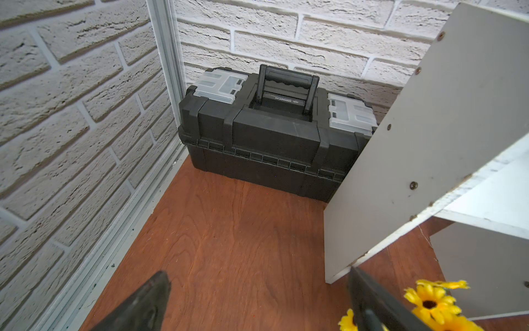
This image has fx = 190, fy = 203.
Input: Compute the distance between the fingertips and the black toolbox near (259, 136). Round it.
Output: 28 cm.
